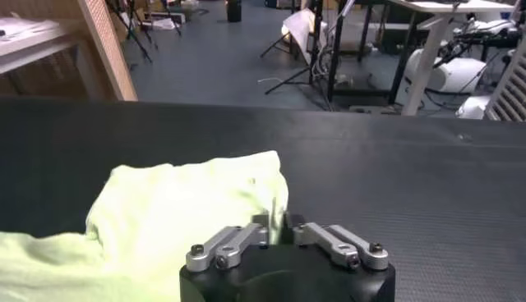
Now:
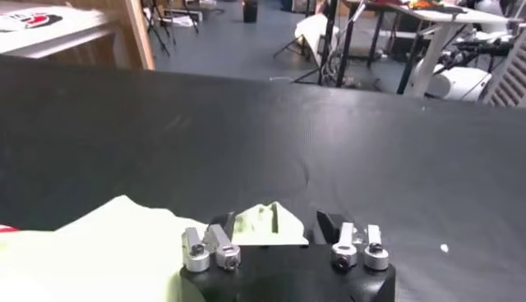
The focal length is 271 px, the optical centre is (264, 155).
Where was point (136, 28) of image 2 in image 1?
[98, 42]
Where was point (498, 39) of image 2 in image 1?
[504, 29]
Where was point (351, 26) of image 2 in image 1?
[341, 22]
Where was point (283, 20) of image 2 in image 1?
[268, 18]
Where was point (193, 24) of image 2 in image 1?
[175, 26]
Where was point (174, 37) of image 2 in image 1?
[156, 41]
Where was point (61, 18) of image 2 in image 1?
[3, 33]
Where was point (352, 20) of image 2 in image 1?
[342, 15]
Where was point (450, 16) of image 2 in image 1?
[451, 6]
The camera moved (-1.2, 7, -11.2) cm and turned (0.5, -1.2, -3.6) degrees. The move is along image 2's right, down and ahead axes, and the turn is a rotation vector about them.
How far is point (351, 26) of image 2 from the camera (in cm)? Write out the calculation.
In image 1: (341, 22)
Lens distortion: small
With the camera's turn undone = (341, 22) rotated by (-0.5, 1.2, 3.6) degrees = (355, 29)
Parallax in x = 355 - 351 = 4 px, too small to triangulate
Estimated depth ≈ 177.7 cm
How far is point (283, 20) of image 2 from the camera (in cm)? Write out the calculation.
In image 1: (268, 18)
Lens distortion: small
With the camera's turn undone = (268, 18) rotated by (-0.5, 1.2, 3.6) degrees = (282, 22)
Parallax in y = 22 - 20 = 2 px, too small to triangulate
Estimated depth ≈ 481.6 cm
